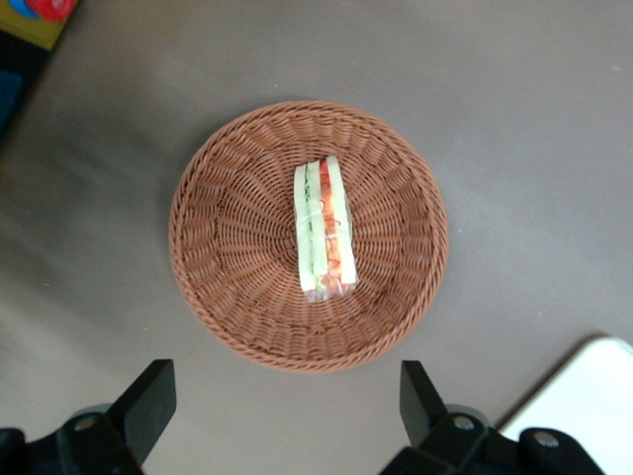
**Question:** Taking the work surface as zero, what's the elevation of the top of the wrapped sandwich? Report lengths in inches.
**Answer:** Its top is 5.3 inches up.

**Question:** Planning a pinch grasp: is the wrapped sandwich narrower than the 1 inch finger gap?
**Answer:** no

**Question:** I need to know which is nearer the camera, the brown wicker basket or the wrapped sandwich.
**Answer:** The wrapped sandwich is closer to the camera.

